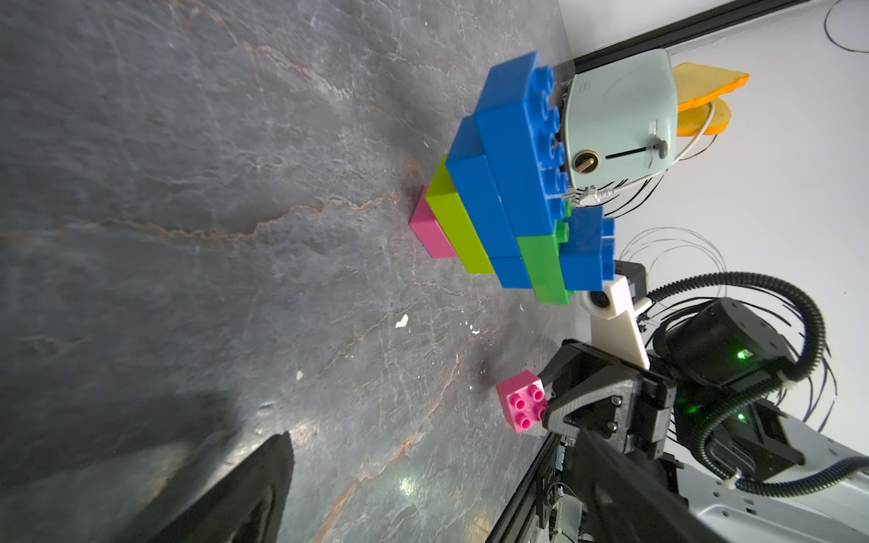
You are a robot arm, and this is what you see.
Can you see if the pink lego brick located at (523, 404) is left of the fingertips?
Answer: No.
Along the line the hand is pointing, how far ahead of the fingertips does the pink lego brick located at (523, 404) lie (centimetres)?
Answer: 10.5cm.
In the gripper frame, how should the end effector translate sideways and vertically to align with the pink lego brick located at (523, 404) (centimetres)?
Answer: Right 7.1cm, down 10.2cm.
